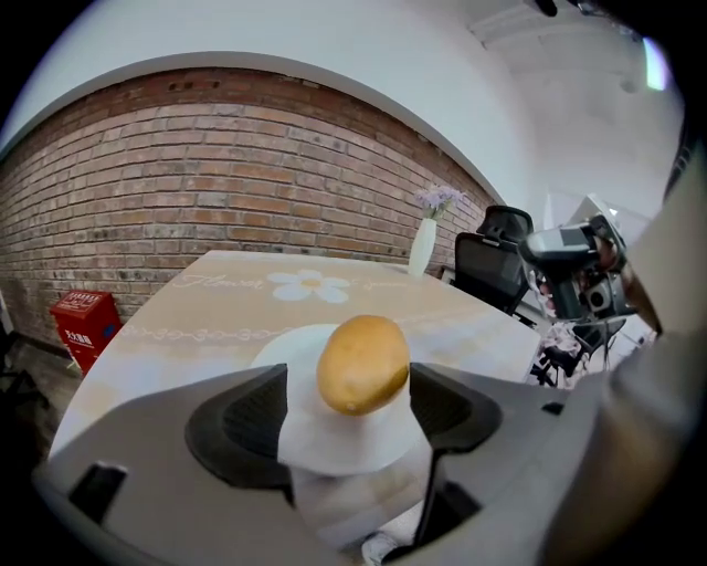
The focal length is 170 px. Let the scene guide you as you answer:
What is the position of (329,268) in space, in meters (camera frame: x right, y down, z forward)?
(-0.070, -0.043, 0.484)

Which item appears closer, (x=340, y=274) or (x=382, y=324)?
(x=382, y=324)

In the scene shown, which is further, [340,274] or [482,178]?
[482,178]

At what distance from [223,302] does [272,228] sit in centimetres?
47.9

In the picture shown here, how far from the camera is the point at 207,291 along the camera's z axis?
0.750ft

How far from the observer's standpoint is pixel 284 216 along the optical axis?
608mm

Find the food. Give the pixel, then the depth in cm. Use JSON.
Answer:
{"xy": [363, 364], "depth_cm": 7.9}

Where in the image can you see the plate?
(301, 441)

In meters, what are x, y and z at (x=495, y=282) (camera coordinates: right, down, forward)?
(0.767, -0.002, 0.745)

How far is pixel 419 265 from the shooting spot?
0.588 metres

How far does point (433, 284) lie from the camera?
0.545 m

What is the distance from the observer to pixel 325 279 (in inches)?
15.32

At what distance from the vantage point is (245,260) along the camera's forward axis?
1.331 feet

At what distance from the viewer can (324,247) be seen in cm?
73.2

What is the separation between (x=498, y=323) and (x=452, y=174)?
102.0 cm

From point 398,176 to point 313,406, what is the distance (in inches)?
36.73

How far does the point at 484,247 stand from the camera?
751 mm

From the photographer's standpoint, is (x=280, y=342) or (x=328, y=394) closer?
(x=328, y=394)

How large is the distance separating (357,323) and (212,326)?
19.0cm
